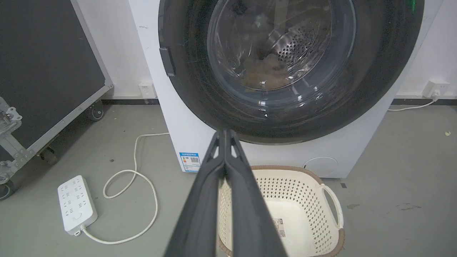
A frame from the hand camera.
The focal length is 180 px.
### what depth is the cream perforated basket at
22.1 in

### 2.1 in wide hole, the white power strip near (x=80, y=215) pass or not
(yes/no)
no

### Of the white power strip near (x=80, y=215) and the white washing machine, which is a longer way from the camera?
the white power strip

